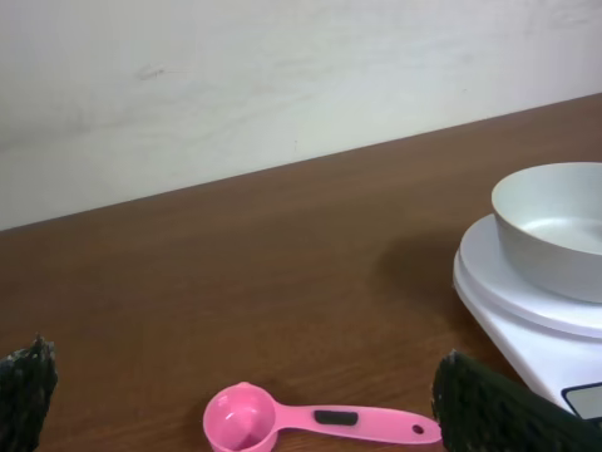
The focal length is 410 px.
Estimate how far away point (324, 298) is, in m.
0.358
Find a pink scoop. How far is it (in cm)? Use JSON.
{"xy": [246, 418], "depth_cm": 26.4}
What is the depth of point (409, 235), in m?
0.412
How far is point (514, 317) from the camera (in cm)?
26.9
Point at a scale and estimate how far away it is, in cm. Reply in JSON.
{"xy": [575, 344], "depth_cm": 24.4}
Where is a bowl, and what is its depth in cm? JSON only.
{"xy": [572, 207], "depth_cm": 30.9}
